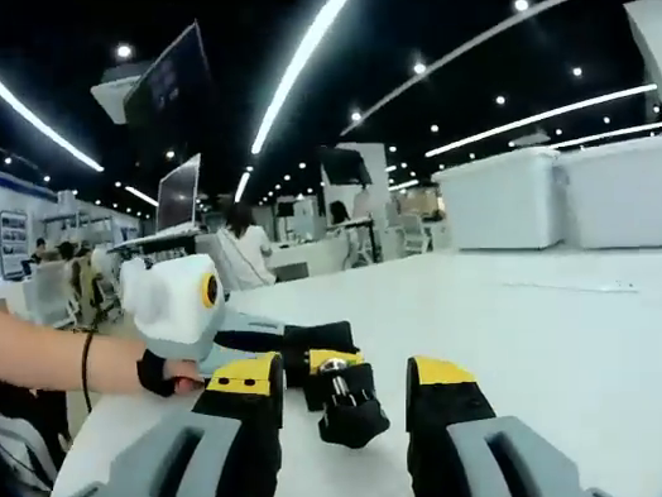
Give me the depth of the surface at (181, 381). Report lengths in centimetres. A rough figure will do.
About 18 centimetres.
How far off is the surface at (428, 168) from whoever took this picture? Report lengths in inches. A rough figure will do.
About 186 inches.
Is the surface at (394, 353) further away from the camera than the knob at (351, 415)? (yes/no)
Yes.
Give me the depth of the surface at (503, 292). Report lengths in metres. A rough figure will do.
About 0.35 metres.
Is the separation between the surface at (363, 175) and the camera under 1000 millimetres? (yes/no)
No.
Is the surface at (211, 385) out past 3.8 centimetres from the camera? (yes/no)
Yes.
